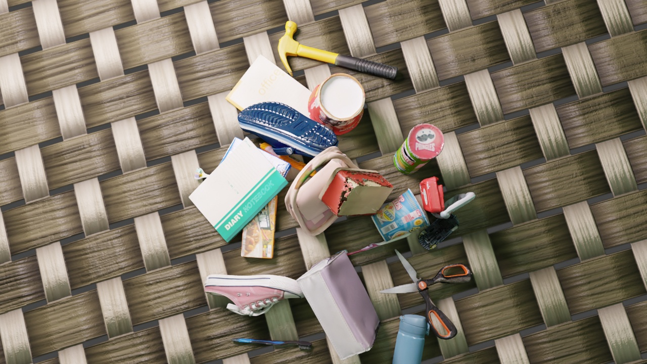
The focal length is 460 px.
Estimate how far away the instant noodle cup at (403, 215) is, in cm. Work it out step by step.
Opposite edges: (377, 229), (421, 205)
True size across the line of sight ≈ 11.7 cm
Apparent size = √((421 − 377)² + (229 − 205)²) = 50 px
Distance from the camera = focal length × true size ÷ apparent size = 460 × 11.7 ÷ 50 = 107.6 cm
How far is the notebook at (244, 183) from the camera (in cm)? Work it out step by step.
Opposite edges: (213, 227), (281, 159)
True size across the line of sight ≈ 22.6 cm
Apparent size = √((281 − 213)² + (227 − 159)²) = 96 px
Distance from the camera = focal length × true size ÷ apparent size = 460 × 22.6 ÷ 96 = 108.3 cm
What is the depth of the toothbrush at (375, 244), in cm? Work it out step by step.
Opposite edges: (347, 254), (411, 233)
True size across the line of sight ≈ 16.0 cm
Apparent size = √((411 − 347)² + (254 − 233)²) = 67 px
Distance from the camera = focal length × true size ÷ apparent size = 460 × 16.0 ÷ 67 = 109.9 cm
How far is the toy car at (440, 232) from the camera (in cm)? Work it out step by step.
Opposite edges: (421, 246), (455, 215)
True size across the line of sight ≈ 10.7 cm
Apparent size = √((455 − 421)² + (246 − 215)²) = 46 px
Distance from the camera = focal length × true size ÷ apparent size = 460 × 10.7 ÷ 46 = 107.0 cm
